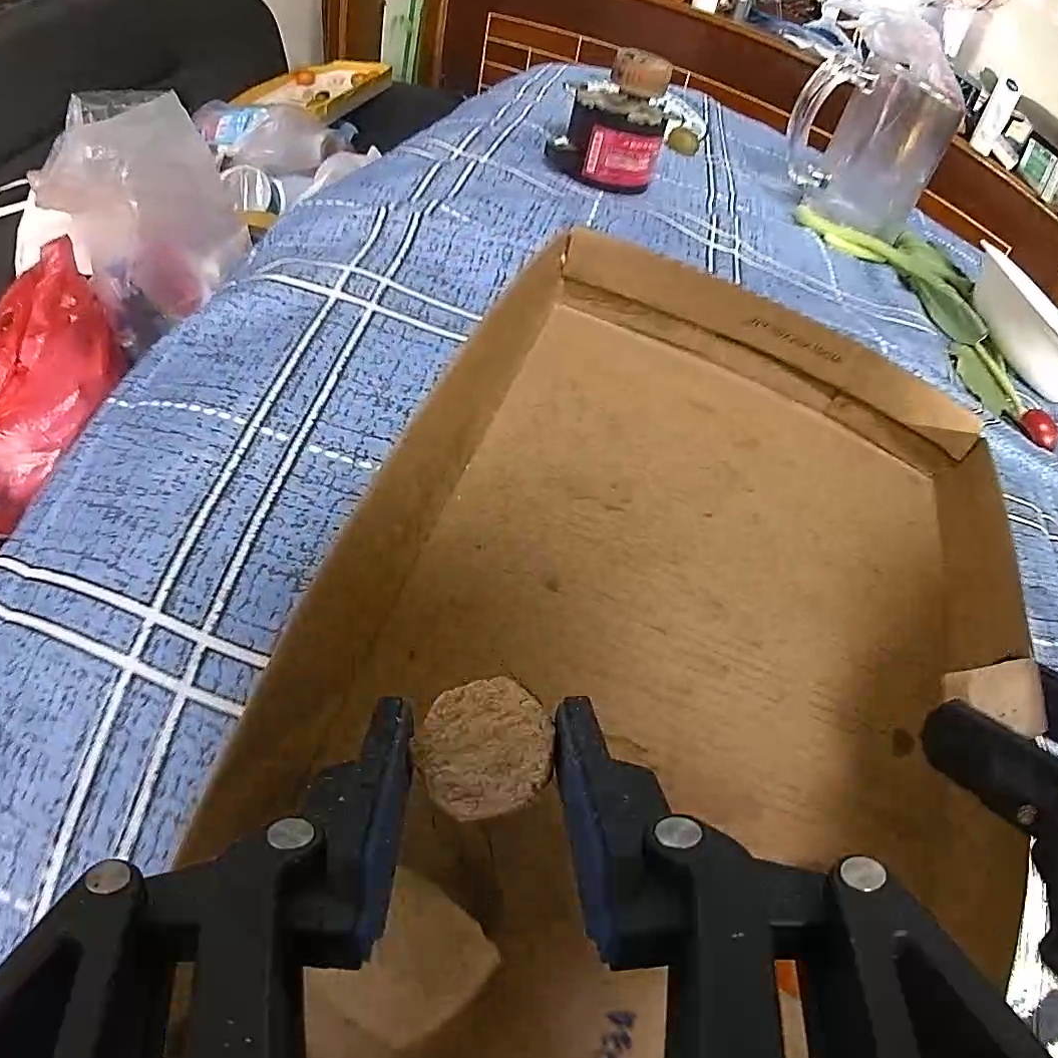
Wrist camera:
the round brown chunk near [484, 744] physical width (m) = 0.026
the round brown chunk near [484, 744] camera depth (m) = 0.112
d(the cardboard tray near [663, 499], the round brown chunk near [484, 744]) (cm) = 11.6
